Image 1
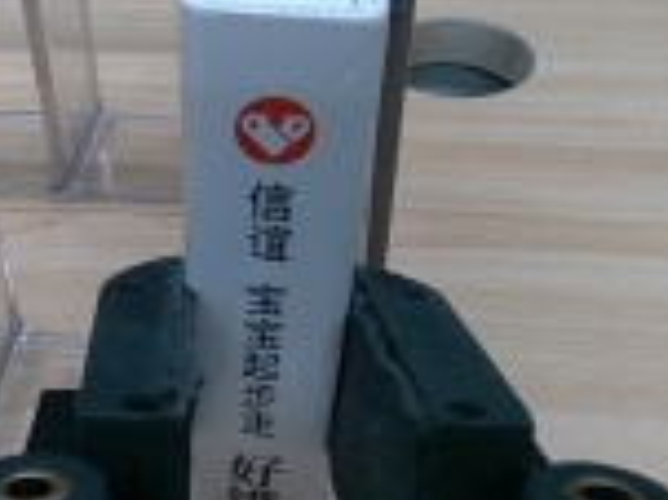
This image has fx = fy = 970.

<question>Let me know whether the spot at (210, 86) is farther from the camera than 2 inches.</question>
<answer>yes</answer>
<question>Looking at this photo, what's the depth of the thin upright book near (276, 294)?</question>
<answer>4 inches</answer>
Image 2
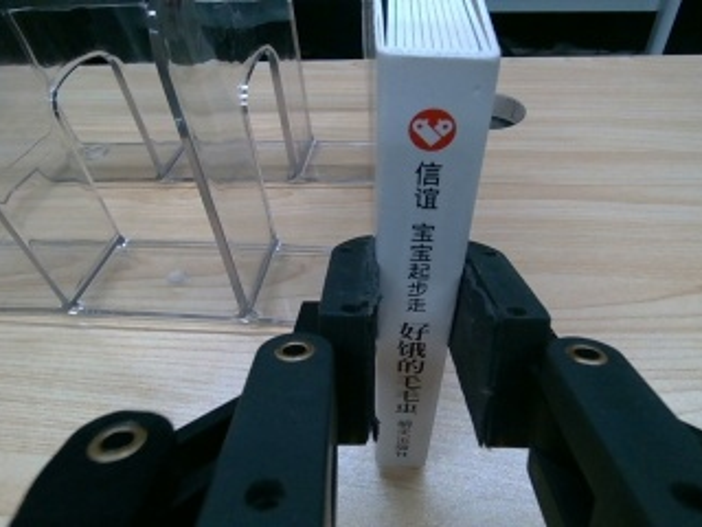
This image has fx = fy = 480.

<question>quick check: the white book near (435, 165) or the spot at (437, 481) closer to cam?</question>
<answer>the white book near (435, 165)</answer>
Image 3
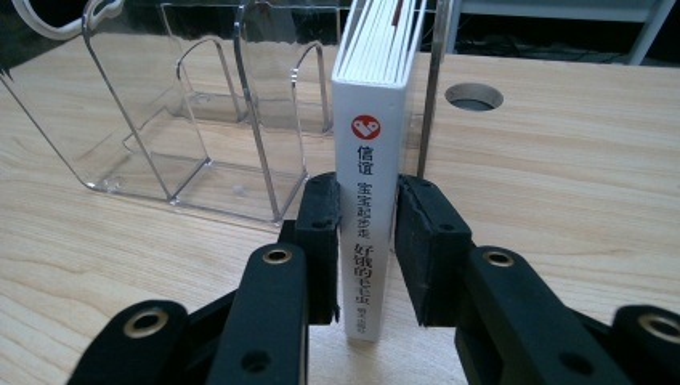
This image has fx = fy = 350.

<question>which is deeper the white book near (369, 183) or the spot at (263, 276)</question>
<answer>the white book near (369, 183)</answer>
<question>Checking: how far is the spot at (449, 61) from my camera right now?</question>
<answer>14 inches</answer>
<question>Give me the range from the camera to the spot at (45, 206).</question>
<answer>10 inches</answer>
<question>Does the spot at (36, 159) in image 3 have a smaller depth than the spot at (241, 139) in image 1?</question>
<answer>no</answer>
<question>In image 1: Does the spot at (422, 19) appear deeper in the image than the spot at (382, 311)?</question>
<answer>yes</answer>
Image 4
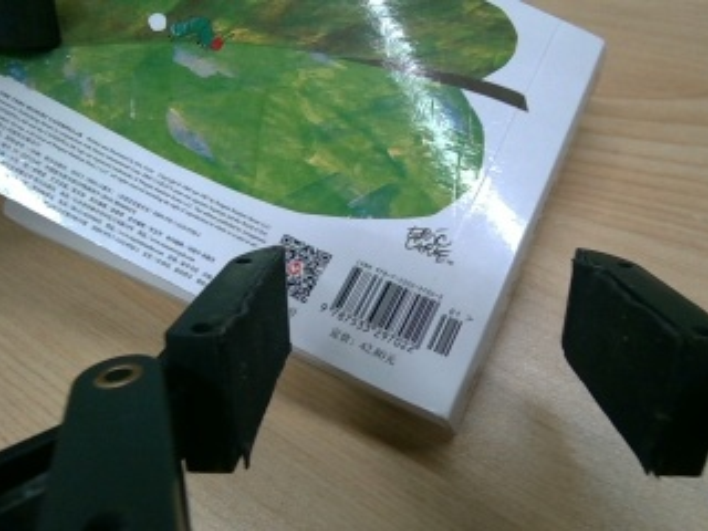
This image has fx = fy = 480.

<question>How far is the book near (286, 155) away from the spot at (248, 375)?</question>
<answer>3 inches</answer>
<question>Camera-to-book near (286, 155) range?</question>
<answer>5 inches</answer>
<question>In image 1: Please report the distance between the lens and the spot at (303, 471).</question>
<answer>4 inches</answer>
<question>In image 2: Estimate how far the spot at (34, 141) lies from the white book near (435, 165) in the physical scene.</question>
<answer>7 inches</answer>
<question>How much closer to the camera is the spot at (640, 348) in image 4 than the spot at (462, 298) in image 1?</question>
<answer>7 inches</answer>
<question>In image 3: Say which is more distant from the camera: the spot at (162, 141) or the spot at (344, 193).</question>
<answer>the spot at (162, 141)</answer>
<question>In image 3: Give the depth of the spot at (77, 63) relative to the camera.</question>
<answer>9 inches</answer>
